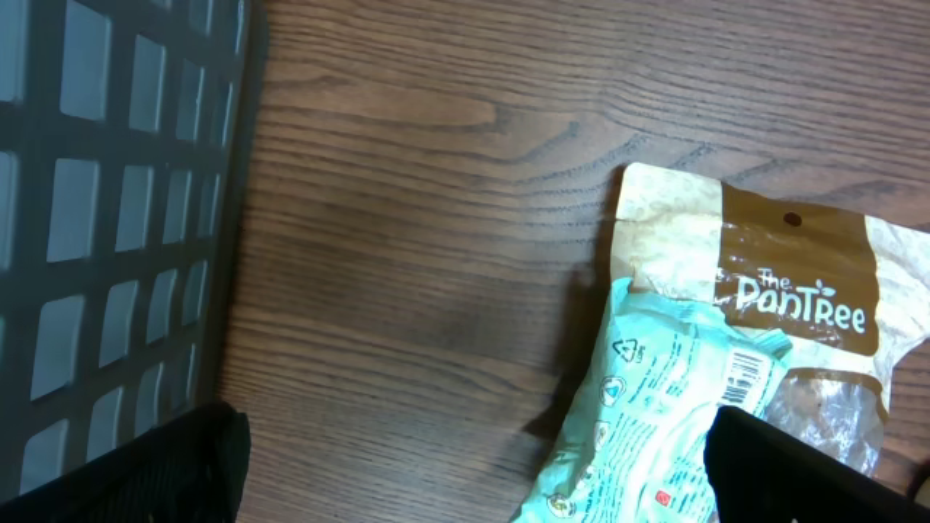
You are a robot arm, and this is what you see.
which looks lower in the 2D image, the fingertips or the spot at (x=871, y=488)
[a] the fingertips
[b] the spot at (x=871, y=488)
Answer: b
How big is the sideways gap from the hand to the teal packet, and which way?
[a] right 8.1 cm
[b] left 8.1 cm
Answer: a
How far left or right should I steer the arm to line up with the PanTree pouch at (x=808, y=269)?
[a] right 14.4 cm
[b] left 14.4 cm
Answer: a
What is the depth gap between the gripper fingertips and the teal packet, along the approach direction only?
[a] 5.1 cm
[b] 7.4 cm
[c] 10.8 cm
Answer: b
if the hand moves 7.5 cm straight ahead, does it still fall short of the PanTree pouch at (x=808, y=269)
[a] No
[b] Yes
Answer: b
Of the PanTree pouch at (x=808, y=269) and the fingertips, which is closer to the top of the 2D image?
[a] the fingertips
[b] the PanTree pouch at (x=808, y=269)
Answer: b
